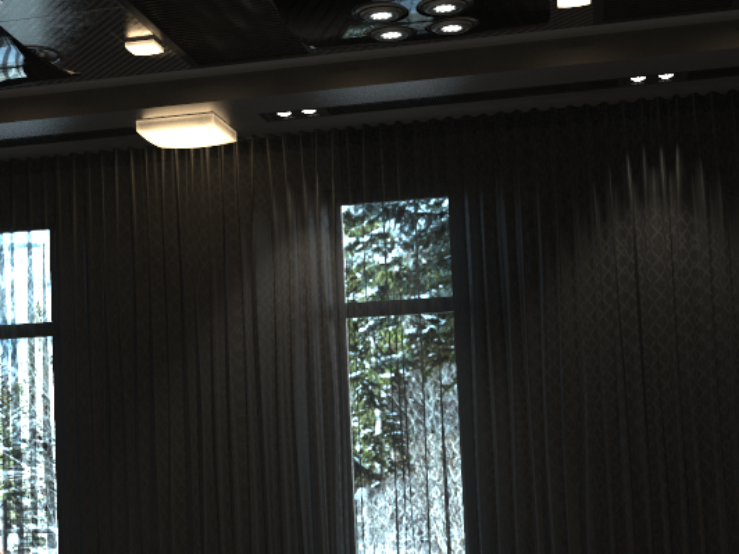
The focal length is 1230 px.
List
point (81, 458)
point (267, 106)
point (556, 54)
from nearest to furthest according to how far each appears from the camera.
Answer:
point (556, 54) → point (267, 106) → point (81, 458)

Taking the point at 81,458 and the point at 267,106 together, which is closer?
the point at 267,106

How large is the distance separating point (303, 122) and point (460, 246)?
50.2 inches

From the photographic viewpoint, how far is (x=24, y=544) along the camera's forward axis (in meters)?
7.92

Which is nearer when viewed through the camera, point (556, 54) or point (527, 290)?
point (556, 54)

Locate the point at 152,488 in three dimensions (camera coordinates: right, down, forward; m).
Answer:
(-1.39, 1.35, 7.78)

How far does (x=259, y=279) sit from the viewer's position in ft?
25.8

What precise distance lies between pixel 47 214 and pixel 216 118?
4.85 feet

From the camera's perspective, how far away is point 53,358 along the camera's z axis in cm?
812

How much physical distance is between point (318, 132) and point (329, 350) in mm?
1396

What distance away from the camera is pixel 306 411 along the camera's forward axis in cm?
782

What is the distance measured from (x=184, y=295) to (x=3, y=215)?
1412 mm

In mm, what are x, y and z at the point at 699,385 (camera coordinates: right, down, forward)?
(1963, 649, 7412)

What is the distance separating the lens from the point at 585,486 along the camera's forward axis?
7.35 metres

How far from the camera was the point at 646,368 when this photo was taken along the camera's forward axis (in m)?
7.50

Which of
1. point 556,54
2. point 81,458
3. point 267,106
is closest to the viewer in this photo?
point 556,54

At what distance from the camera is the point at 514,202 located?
770 cm

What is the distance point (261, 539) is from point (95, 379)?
4.96 feet

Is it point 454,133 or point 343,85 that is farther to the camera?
point 454,133

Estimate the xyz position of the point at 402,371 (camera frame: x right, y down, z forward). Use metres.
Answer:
(0.21, 0.60, 7.77)

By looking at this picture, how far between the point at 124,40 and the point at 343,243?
6.54 feet

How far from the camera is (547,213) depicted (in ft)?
25.2

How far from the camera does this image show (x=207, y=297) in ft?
26.4
